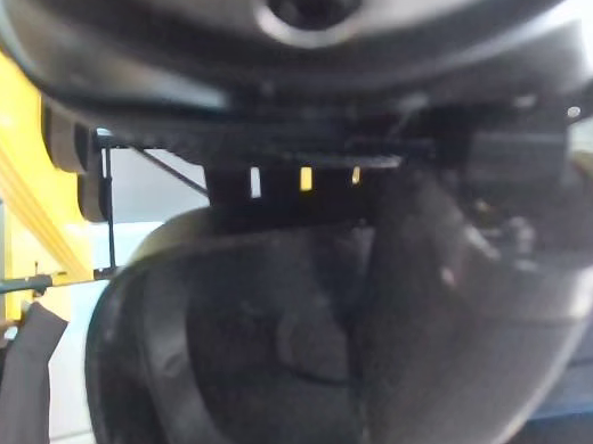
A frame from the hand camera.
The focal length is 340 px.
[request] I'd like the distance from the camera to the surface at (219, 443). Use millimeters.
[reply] Somewhere near 98 millimeters.
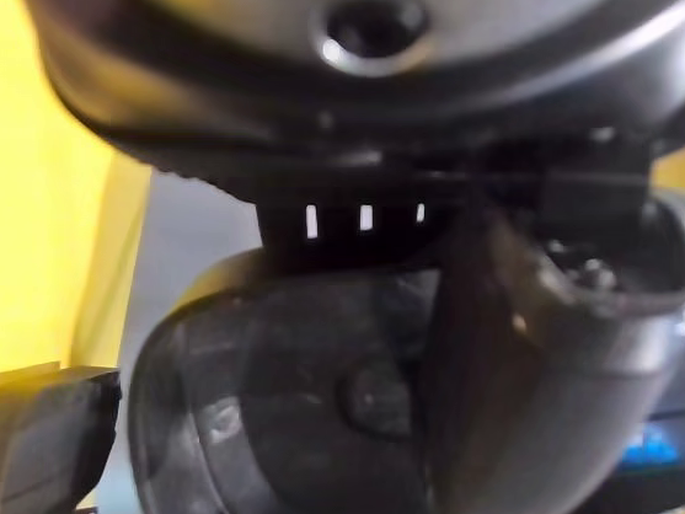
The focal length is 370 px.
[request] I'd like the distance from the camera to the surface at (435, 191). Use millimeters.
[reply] Somewhere near 64 millimeters.
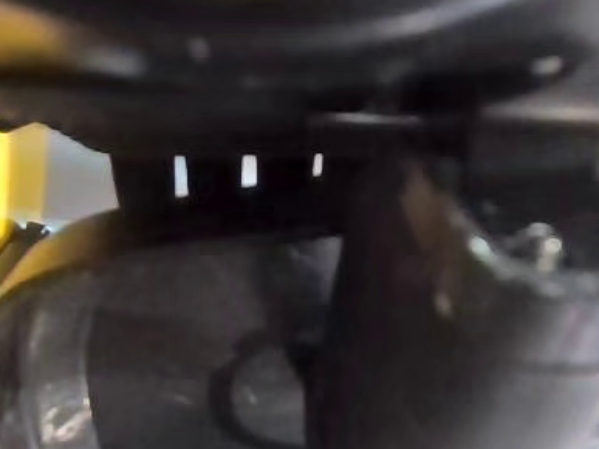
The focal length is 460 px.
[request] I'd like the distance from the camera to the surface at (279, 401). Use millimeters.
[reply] Somewhere near 96 millimeters.
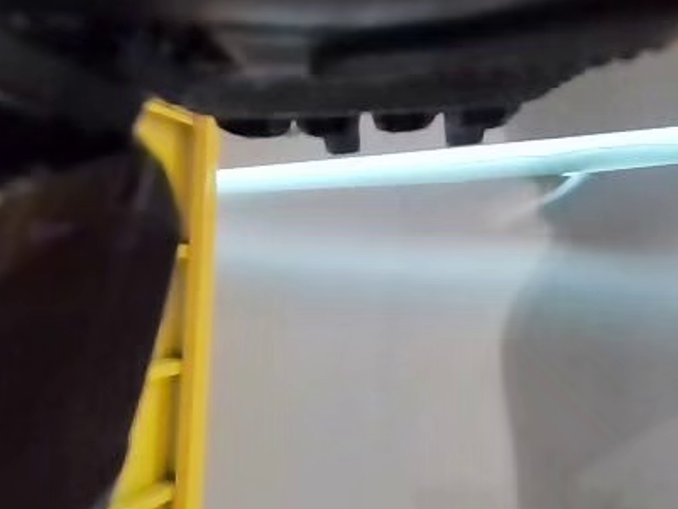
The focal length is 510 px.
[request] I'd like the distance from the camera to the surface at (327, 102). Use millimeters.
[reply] Somewhere near 70 millimeters.
